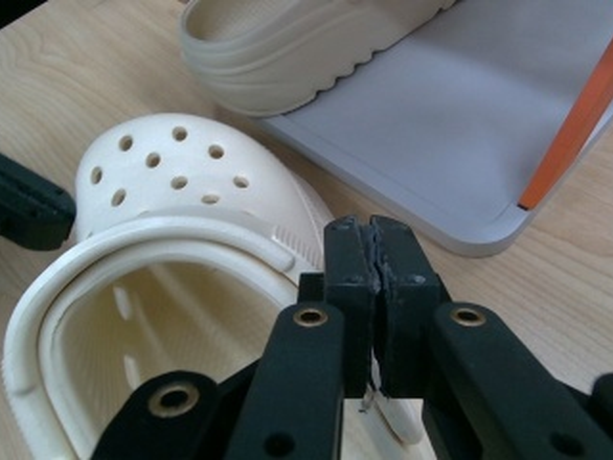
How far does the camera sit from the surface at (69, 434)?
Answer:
around 12.9 centimeters
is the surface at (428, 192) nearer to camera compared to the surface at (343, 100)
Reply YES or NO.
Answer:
YES
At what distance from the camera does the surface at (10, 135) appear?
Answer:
around 33.4 centimeters
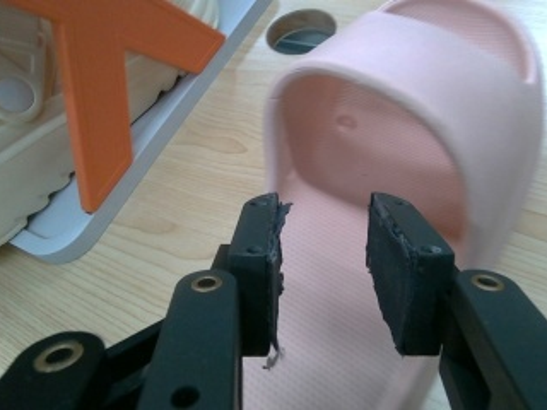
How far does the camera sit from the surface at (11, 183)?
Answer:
around 19.1 centimeters
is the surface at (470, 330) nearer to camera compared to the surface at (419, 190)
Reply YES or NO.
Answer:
YES
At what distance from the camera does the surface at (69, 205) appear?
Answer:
around 21.0 centimeters
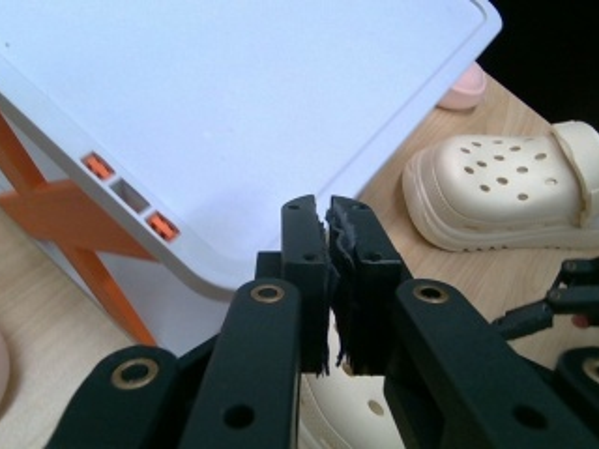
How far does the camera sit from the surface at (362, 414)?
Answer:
around 25.8 centimeters
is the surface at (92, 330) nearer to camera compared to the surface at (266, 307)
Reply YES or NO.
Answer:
NO
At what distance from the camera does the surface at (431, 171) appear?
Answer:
around 34.3 centimeters
